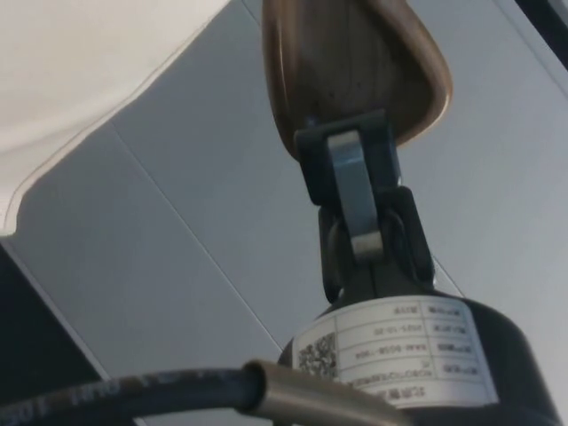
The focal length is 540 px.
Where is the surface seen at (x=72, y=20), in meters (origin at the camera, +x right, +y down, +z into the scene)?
(-0.153, -0.144, 0.390)

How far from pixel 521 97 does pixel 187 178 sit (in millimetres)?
748

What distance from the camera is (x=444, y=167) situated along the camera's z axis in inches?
46.38

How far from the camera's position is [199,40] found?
1.201 meters

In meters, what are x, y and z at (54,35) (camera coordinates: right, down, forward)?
(-0.166, -0.134, 0.392)

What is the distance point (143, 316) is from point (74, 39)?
101.8cm

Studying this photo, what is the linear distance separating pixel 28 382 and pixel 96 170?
60.4 centimetres

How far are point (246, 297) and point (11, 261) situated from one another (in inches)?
24.19

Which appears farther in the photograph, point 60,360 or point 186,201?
point 60,360

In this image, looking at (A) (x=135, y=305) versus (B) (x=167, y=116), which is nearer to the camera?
(B) (x=167, y=116)

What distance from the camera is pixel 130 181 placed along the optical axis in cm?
128.7

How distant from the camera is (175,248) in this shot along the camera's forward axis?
1.299 meters

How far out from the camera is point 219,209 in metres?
1.266

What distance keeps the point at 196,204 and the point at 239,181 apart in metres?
0.118

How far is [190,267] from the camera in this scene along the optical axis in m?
1.301

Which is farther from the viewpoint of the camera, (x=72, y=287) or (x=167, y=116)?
(x=72, y=287)

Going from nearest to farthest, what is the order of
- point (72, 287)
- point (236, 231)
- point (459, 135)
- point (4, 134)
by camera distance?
point (4, 134) → point (459, 135) → point (236, 231) → point (72, 287)

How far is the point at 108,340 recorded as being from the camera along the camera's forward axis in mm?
1372

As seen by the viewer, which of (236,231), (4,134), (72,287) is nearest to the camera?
(4,134)

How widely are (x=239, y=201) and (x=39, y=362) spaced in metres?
0.697

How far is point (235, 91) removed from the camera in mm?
1212

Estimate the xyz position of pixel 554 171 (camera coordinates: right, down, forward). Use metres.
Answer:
(0.562, -0.106, 1.140)

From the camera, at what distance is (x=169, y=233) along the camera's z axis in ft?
4.250
